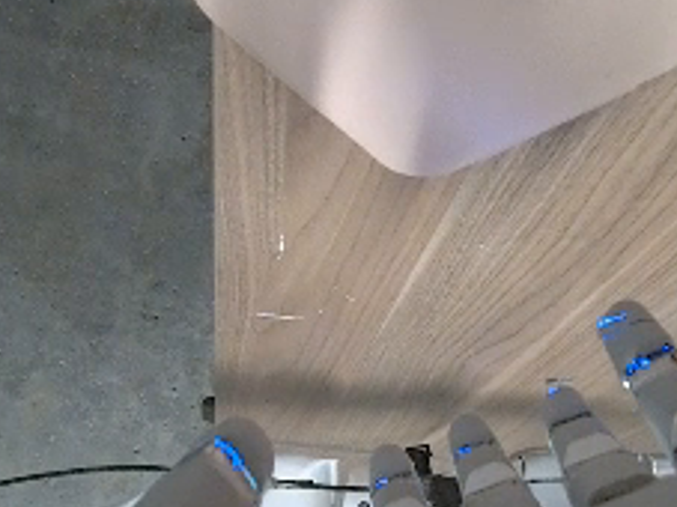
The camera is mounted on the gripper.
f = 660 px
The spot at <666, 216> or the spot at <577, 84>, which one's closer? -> The nearer one is the spot at <577, 84>.
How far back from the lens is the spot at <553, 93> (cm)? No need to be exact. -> About 17 centimetres.
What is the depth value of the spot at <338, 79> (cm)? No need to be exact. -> Its depth is about 17 centimetres.
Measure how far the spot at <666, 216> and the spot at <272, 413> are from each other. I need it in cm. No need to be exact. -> About 40 centimetres, straight-line.
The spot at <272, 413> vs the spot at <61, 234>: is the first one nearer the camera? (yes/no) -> Yes
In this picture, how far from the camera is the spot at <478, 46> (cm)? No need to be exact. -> Roughly 16 centimetres.
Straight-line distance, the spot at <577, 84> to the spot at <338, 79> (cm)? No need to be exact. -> Estimated: 6 centimetres.
